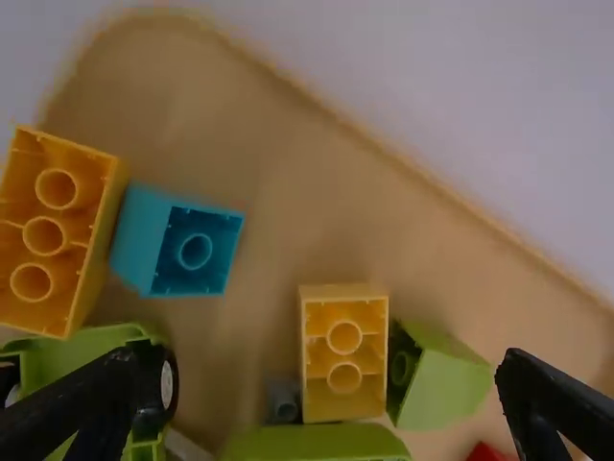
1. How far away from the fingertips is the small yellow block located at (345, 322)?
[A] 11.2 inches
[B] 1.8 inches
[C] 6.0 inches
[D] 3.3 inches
B
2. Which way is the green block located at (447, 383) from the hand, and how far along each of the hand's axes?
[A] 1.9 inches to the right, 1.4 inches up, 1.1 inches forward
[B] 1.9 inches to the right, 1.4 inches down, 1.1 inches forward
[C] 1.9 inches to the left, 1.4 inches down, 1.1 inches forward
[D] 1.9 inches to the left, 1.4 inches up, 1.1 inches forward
B
